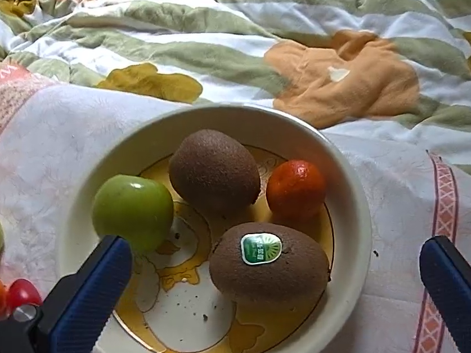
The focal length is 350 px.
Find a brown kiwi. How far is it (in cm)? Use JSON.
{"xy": [215, 174], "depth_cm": 20.6}
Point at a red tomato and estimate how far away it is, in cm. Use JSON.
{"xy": [21, 291], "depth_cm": 17.7}
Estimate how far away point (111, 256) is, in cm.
9.4
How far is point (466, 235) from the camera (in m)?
0.199
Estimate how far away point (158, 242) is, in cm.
19.4
